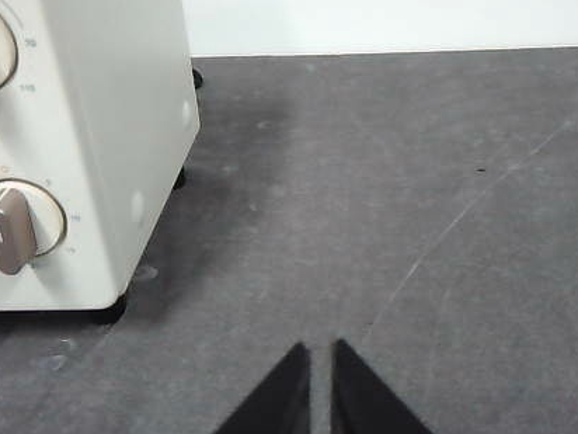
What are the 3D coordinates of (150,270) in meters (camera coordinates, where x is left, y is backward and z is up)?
(0.080, -0.370, -0.031)

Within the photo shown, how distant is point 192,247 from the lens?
389 mm

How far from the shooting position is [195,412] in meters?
0.279

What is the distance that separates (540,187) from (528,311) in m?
0.139

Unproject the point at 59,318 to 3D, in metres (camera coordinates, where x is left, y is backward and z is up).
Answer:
(0.119, -0.338, -0.053)

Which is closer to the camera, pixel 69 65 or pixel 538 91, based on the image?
pixel 69 65

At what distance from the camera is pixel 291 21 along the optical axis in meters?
0.690

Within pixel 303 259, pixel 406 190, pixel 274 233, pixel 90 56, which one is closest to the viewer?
pixel 90 56

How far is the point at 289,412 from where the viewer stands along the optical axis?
92 millimetres

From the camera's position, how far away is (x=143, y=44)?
13.26 inches

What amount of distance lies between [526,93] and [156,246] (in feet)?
1.255

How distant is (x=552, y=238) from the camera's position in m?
0.379

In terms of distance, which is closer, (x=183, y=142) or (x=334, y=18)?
(x=183, y=142)

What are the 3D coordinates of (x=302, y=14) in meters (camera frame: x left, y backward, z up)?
(-0.015, -0.685, 0.220)

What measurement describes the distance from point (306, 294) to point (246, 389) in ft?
0.238

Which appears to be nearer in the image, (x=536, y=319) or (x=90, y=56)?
(x=90, y=56)

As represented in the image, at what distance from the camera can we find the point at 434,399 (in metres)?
0.276

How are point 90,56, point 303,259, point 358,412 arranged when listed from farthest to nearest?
point 303,259 → point 90,56 → point 358,412

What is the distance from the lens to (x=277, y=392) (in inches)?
3.87

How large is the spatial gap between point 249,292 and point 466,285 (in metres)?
0.119

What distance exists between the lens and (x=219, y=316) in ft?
1.090

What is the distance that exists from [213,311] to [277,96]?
0.313 m

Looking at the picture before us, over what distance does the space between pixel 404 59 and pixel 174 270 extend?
42.1 cm
